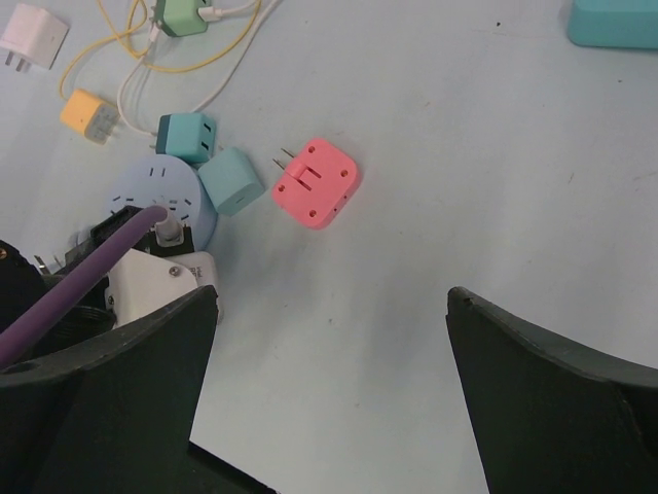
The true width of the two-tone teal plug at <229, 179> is 43 millimetres.
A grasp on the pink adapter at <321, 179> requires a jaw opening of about 57 millimetres.
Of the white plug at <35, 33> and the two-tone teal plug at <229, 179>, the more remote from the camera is the white plug.
